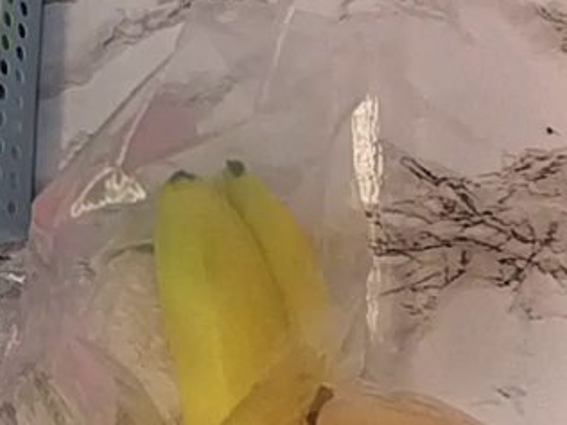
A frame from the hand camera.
**Question:** what is distance of the surface at column 24, row 208 to the camera
Report lengths in cm. Return JSON.
**Answer:** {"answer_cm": 31.1}

**Question:** what is distance of the surface at column 67, row 124 to the camera
Report lengths in cm. Return JSON.
**Answer:** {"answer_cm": 32.6}

**Question:** what is distance of the surface at column 92, row 22 to the camera
Report lengths in cm. Return JSON.
**Answer:** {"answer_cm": 33.5}

**Question:** what is distance of the surface at column 499, row 158 to the camera
Report lengths in cm. Return JSON.
**Answer:** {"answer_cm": 27.4}

